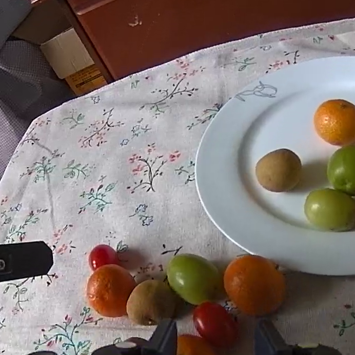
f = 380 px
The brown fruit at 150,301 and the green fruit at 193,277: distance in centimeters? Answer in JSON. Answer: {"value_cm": 2.8}
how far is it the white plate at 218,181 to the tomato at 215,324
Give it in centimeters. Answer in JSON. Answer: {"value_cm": 10.4}
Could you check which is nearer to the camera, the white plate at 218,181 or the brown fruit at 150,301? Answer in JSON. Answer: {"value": "brown fruit"}
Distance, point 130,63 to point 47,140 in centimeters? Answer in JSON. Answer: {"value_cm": 13.0}
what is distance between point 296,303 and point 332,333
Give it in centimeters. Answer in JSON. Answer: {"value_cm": 2.5}
